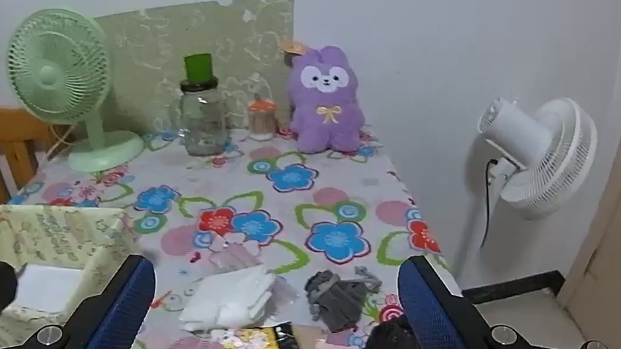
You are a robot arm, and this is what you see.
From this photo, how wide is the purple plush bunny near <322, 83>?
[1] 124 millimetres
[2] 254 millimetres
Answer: 1
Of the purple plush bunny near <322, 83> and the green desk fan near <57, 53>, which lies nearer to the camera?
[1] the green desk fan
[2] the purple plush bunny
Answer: 1
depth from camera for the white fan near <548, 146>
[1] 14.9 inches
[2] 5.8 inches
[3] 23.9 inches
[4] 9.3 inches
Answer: 3
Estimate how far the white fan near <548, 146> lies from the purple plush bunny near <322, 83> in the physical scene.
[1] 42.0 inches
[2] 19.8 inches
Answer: 2
